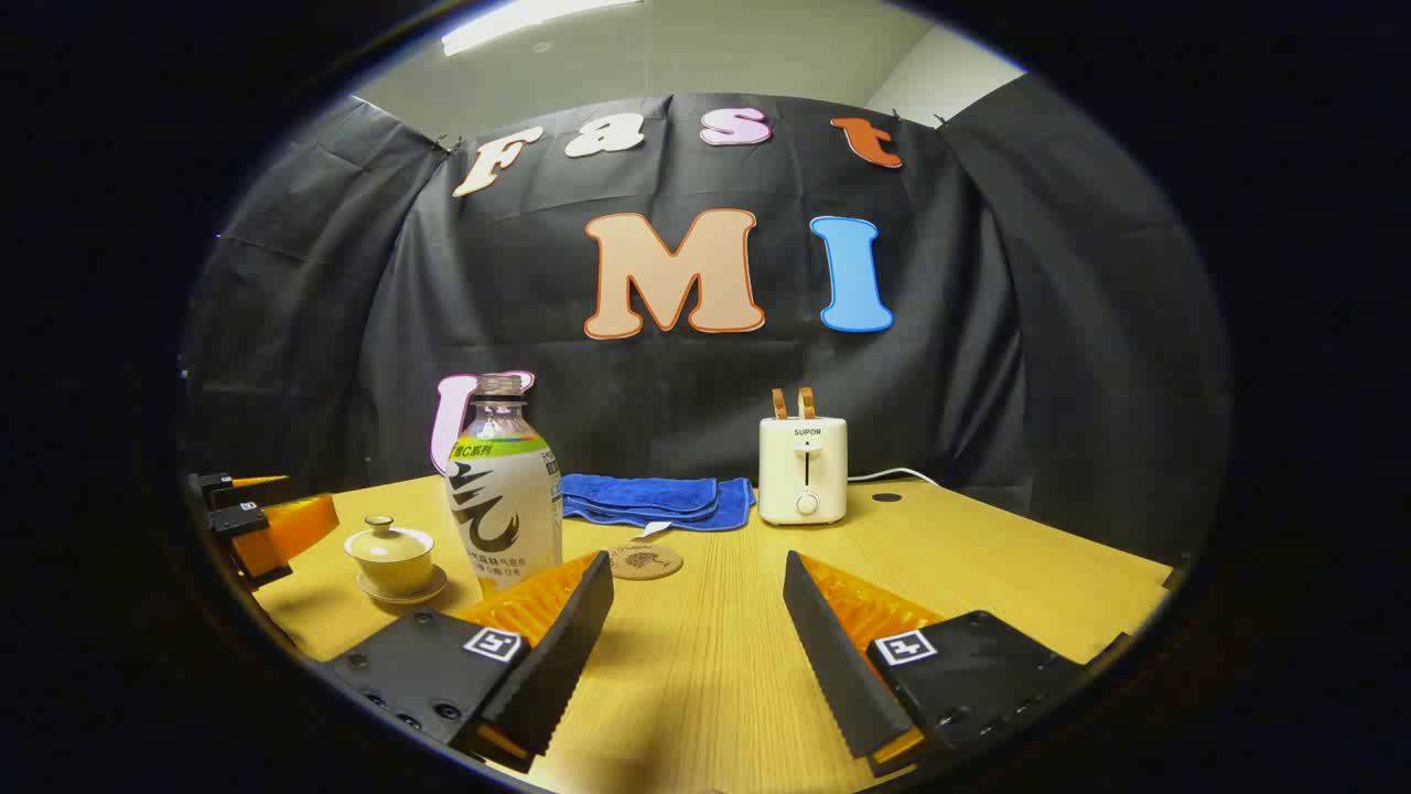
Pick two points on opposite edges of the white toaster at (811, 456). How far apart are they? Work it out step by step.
Physical size ≈ 12.2 cm
Endpoints: (760, 456), (847, 456)
Size in pixels = 847 - 760 = 87 px
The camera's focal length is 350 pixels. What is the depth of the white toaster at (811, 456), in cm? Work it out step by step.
Distance = focal length · physical size / size in pixels = 350 · 12.2 / 87 = 49.1 cm
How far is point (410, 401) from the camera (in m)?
0.63
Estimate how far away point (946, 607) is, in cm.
19.9
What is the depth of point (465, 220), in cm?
62.3
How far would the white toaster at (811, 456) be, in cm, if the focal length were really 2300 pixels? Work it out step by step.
Distance = focal length · physical size / size in pixels = 2300 · 12.2 / 87 = 322.5 cm
